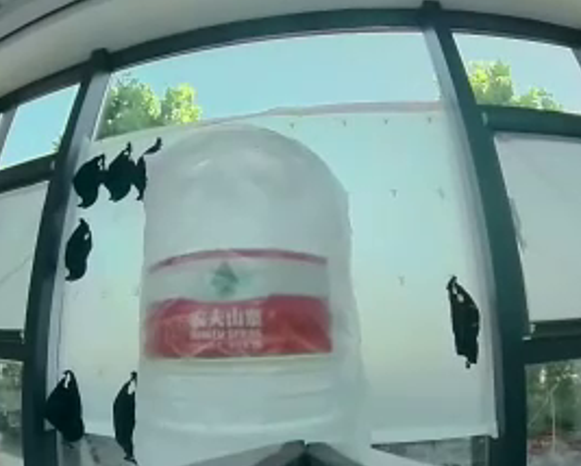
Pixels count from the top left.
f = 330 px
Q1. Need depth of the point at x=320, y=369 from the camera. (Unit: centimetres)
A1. 29.2 centimetres

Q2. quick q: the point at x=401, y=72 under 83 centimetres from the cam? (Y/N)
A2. N

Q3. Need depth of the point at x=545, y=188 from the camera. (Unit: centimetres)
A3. 102.3 centimetres

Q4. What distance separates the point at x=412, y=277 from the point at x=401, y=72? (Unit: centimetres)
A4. 89.9 centimetres

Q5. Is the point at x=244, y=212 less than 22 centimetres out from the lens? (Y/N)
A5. N

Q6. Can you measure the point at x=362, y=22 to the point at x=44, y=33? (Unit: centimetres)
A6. 166.3 centimetres

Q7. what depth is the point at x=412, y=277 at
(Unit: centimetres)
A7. 102.3 centimetres

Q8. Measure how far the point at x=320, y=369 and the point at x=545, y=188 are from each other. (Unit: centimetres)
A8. 119.7 centimetres

